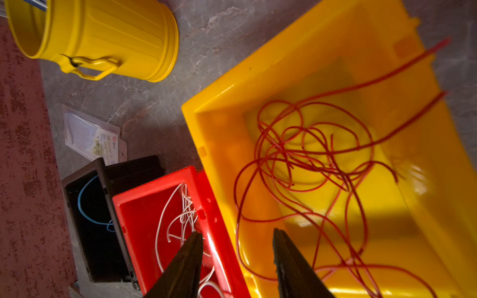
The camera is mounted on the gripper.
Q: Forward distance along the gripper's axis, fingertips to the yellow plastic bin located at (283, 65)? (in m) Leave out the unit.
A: 0.046
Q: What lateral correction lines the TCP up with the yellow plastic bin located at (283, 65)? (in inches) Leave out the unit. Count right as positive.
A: 1.1
